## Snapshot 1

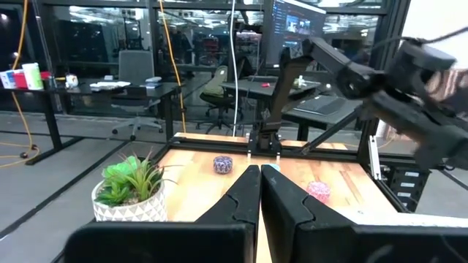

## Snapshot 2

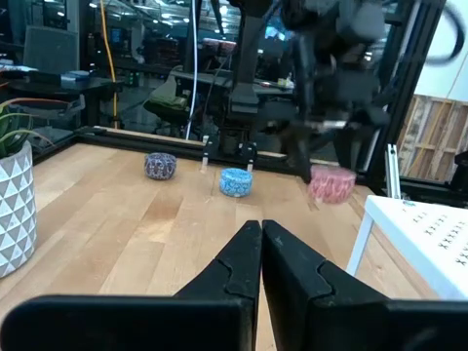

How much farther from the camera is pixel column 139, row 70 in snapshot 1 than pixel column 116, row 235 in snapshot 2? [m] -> 2.78 meters
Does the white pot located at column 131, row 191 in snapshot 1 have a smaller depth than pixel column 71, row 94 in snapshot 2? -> yep
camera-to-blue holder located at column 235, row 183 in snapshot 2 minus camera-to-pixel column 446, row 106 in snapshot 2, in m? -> -2.72 meters
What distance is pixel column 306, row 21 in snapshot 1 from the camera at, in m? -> 1.46 meters
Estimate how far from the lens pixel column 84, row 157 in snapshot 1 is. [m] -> 2.57 meters
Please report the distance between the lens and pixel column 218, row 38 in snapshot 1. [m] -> 3.49 meters
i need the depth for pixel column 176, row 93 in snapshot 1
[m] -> 2.50 meters
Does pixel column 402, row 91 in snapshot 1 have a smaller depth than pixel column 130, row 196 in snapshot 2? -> yep
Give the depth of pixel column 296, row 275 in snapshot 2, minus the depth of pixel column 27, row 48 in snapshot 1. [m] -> -3.35 meters
